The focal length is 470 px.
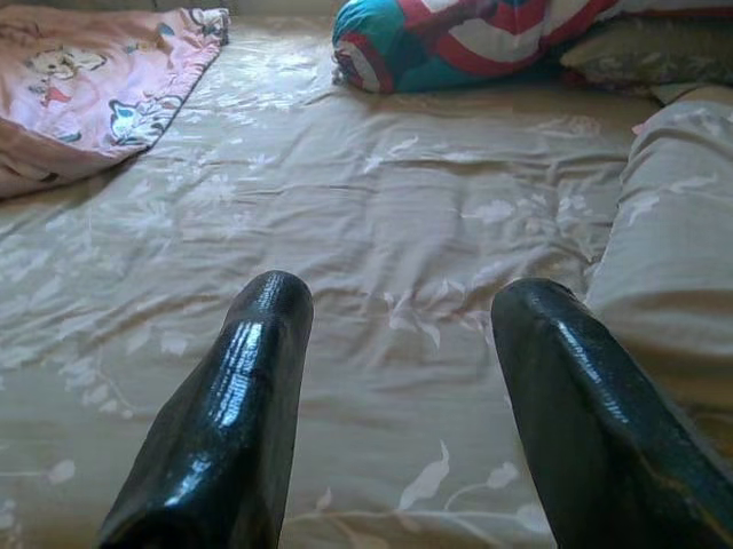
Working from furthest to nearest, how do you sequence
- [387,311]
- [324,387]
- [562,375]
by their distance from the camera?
1. [387,311]
2. [324,387]
3. [562,375]

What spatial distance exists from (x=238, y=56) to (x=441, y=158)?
66.3 centimetres

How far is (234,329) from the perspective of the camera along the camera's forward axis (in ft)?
0.24

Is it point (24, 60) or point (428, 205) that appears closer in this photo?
point (428, 205)

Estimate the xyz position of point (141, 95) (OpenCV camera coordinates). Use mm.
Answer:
(-469, -368, 937)

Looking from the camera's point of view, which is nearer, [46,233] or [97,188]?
[46,233]

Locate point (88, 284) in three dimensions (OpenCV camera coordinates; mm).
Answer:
(-346, 11, 563)

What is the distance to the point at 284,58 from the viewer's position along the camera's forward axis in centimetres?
113.5

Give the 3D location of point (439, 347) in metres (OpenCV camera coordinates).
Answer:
(0.072, 0.077, 0.495)

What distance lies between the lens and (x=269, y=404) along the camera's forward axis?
0.06 metres

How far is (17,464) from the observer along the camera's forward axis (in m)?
0.40

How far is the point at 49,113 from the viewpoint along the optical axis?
855 mm

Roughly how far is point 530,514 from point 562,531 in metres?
0.34

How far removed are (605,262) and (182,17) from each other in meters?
1.21

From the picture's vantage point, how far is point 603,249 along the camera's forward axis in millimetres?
625

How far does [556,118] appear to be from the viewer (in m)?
0.89

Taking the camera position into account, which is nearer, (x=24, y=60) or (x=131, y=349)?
(x=131, y=349)

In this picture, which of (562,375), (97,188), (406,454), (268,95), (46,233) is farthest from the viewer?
(268,95)

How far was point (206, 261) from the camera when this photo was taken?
597 millimetres

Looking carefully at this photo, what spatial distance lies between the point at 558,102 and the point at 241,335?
1.01 metres

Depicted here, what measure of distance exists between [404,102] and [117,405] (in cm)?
75.8

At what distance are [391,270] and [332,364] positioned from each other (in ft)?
0.52

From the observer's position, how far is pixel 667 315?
14.90 inches
